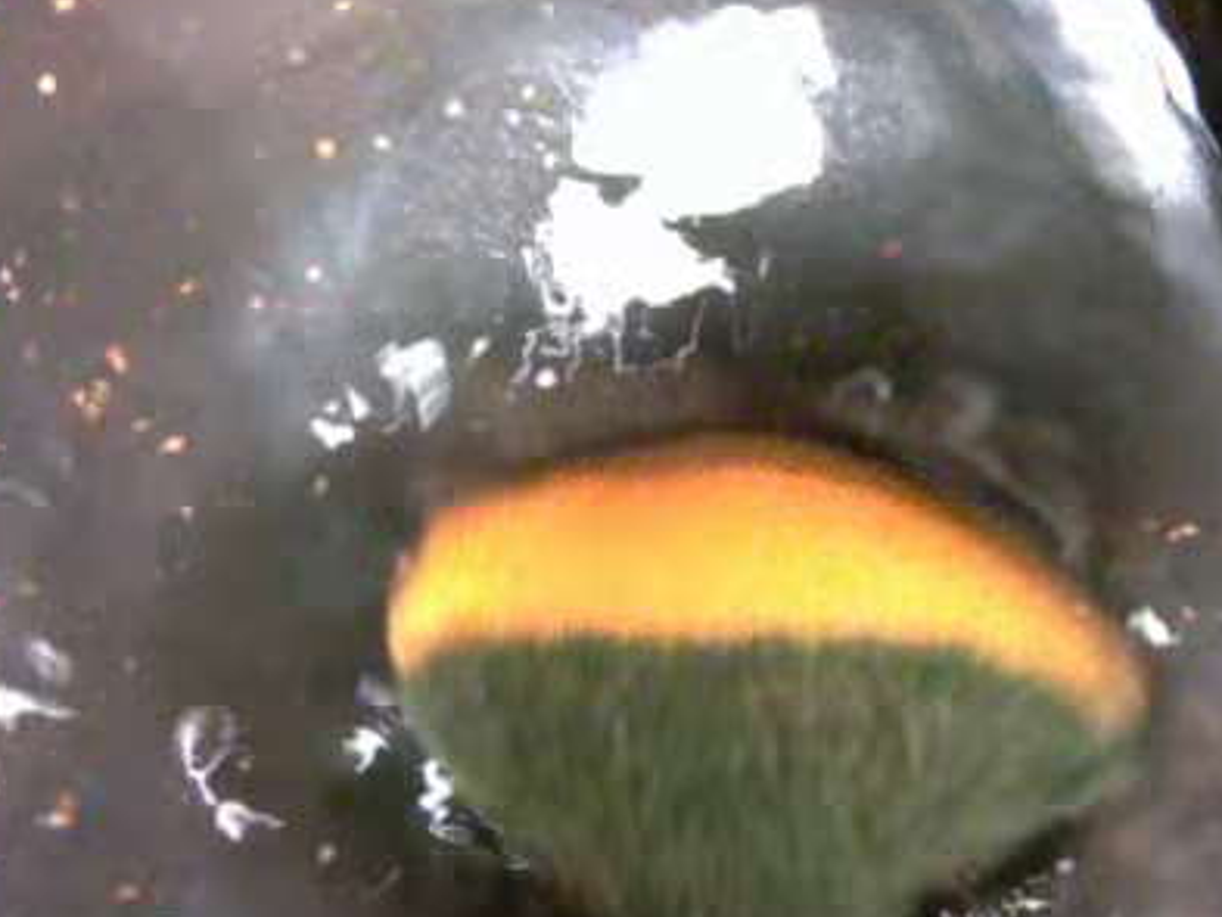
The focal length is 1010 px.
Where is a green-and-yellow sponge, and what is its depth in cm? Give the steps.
Location: (769, 688)
Edges: (552, 474), (944, 882)
Span in pixels = √((944 − 552)² + (882 − 474)²) = 566 px
True span ≈ 4.4 cm
Depth = focal length × true span / span in pixels = 1010 × 4.4 / 566 = 7.9 cm
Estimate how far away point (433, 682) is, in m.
0.081
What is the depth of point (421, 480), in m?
0.089
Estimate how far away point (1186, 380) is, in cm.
8.8
